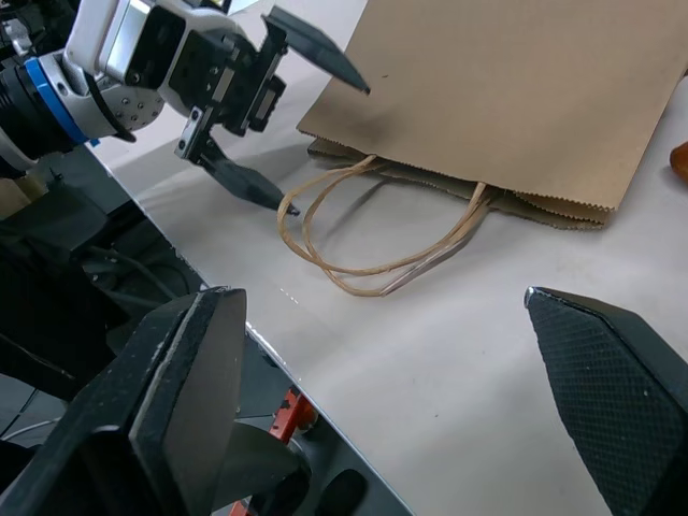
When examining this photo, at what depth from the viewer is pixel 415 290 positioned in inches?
8.51

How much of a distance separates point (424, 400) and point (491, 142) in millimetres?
137

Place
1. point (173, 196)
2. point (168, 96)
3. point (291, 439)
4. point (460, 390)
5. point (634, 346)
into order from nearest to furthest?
point (634, 346) → point (460, 390) → point (168, 96) → point (173, 196) → point (291, 439)

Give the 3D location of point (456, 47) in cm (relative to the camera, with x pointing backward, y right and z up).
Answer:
(-25.8, 7.2, 12.9)

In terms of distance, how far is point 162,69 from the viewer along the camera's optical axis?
0.238 meters

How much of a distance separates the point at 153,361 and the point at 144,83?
22.3 cm

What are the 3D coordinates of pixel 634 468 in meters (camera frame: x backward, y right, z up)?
(-0.066, 0.046, -0.033)

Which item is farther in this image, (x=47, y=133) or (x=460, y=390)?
(x=47, y=133)

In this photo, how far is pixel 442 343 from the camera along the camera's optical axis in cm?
19.3

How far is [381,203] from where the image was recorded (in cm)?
26.7

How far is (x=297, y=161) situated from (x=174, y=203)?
4.13 inches

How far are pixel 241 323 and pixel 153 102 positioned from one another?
0.868ft

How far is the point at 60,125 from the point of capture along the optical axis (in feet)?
0.922

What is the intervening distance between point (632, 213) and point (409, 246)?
112mm

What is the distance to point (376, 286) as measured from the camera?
22.5 cm

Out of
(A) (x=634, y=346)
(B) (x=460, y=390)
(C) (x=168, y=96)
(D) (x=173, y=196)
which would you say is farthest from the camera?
(D) (x=173, y=196)

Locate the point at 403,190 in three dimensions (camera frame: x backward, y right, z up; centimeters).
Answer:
(-26.9, 4.1, 4.3)

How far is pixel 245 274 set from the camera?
0.260 metres

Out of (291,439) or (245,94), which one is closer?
(245,94)

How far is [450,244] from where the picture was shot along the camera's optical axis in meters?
0.228

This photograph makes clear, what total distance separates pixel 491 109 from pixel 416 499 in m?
0.194

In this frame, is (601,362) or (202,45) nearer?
(601,362)

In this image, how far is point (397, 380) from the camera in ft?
0.615
